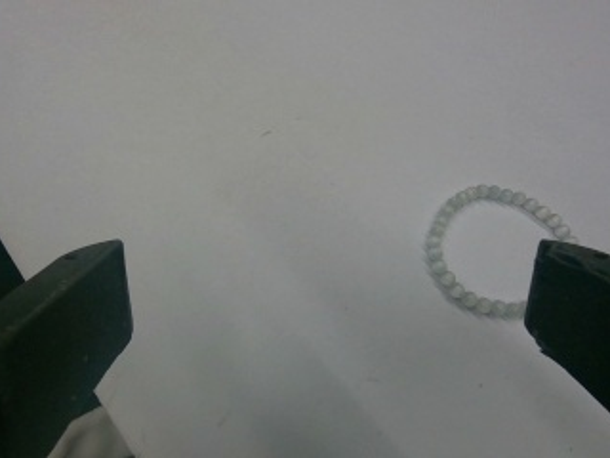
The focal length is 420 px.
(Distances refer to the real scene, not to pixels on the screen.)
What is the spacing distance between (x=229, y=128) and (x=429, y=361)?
13.6 centimetres

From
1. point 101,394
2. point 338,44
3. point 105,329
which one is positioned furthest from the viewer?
point 338,44

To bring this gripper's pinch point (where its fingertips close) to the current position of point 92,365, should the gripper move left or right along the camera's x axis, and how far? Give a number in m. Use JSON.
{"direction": "left", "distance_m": 0.045}

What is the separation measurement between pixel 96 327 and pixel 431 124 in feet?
0.61

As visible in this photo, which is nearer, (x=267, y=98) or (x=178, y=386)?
(x=178, y=386)

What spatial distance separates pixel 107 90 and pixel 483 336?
0.21 metres

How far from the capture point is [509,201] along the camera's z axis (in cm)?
19.3

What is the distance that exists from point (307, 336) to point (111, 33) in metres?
0.20

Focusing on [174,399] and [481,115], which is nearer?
[174,399]

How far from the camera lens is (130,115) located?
20.0cm

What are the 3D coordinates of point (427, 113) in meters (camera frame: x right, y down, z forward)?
(0.064, -0.060, 0.217)

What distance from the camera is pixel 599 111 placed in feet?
0.75

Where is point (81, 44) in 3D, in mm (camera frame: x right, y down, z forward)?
(-123, -101, 222)

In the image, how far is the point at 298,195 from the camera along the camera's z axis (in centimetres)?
18.5

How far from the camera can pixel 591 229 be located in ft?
0.62

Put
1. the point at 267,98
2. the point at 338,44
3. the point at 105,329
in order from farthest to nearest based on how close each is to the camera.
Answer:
the point at 338,44 > the point at 267,98 > the point at 105,329

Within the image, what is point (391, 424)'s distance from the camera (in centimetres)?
14.2

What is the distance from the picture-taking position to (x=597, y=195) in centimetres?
20.0

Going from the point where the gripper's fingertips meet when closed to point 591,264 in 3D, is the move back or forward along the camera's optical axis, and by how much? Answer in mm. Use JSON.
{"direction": "back", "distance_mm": 33}

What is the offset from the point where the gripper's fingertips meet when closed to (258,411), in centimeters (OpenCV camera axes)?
(-2.1, 5.6, 2.8)

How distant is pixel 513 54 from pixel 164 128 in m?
0.20

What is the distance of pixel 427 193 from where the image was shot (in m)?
0.19

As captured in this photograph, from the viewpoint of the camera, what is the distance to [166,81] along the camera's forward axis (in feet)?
0.70

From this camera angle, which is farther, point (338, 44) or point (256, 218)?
point (338, 44)

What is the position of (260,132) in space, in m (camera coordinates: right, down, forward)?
(-0.022, -0.047, 0.200)

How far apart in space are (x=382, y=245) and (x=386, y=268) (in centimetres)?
1.1

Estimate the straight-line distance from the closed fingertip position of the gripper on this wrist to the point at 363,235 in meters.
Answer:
0.07
